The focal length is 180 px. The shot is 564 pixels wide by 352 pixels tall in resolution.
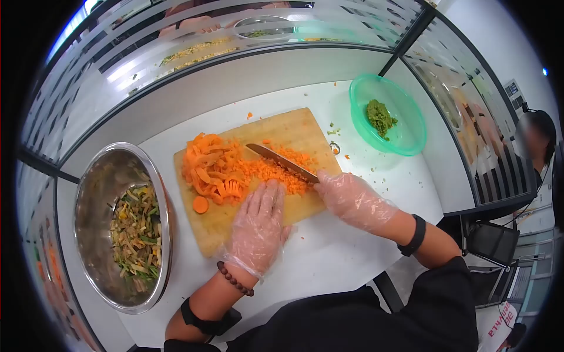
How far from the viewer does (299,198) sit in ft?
1.091

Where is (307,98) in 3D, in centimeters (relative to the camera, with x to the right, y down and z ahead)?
(3.8, -21.6, 40.7)

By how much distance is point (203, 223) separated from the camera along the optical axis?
11.64 inches

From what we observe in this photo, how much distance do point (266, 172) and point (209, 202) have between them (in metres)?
0.121

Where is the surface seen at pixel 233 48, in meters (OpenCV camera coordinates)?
(-0.180, -0.420, 0.410)

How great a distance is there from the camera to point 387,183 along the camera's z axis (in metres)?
0.395

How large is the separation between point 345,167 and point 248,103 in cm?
26.6

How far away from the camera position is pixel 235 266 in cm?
22.3

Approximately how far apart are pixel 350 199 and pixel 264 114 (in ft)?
0.863

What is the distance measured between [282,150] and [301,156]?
1.56 inches

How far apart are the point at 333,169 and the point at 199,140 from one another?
0.873 feet

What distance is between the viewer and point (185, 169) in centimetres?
28.0

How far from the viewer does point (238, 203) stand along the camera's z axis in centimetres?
31.3

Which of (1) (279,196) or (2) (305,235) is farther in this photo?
(2) (305,235)

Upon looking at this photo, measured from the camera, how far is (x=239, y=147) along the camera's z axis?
1.111ft

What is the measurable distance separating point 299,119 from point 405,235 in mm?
305

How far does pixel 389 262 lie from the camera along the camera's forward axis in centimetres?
36.1

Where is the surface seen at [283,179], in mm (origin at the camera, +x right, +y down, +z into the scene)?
(-15, -13, 326)

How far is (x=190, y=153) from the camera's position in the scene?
0.273 m
